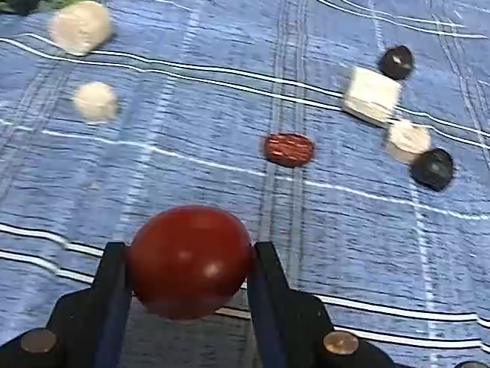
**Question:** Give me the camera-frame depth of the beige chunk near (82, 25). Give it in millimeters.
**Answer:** The depth is 279 mm.

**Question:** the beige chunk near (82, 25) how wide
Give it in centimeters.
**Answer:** About 4.0 cm.

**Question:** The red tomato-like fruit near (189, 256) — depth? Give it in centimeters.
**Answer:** The red tomato-like fruit near (189, 256) sits about 10.3 cm away.

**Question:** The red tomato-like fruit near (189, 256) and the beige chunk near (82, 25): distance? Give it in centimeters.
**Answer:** Just about 21.3 cm.

